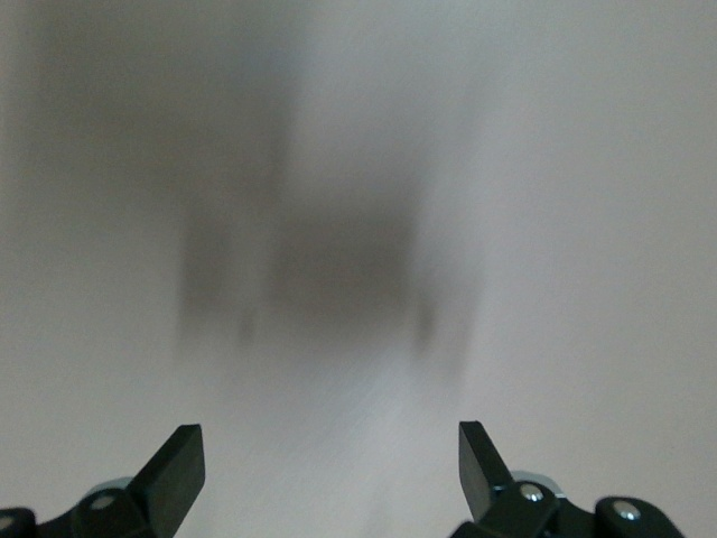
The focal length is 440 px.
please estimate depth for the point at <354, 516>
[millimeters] About 230 millimeters.
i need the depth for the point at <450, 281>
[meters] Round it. Depth: 0.23 meters.
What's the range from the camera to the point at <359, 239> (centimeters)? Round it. 22 centimeters, roughly.
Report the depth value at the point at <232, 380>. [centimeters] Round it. 23 centimeters, roughly.
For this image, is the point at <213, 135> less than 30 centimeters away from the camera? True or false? true
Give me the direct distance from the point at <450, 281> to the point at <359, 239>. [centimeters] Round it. approx 5 centimeters
